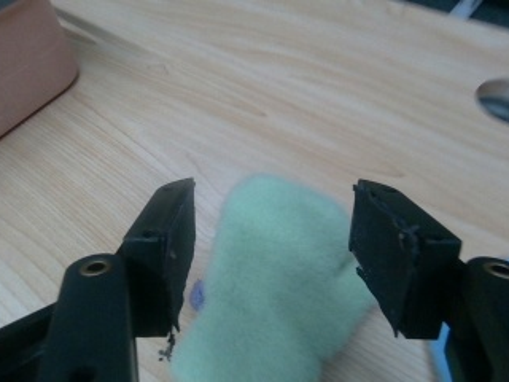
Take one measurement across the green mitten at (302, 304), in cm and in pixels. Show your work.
Real span: about 7.0 cm
Endpoints: (207, 272), (354, 323)
Apparent span = sqrt((354 - 207)^2 + (323 - 272)^2) = 156 px
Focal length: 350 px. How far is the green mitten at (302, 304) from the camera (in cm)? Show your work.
Distance = focal length * real span / apparent span = 350 * 7.0 / 156 = 15.7 cm
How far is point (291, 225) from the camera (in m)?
0.17
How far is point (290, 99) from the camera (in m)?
0.25
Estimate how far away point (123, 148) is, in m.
0.23
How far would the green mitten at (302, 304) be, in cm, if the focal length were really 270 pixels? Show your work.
Distance = focal length * real span / apparent span = 270 * 7.0 / 156 = 12.1 cm
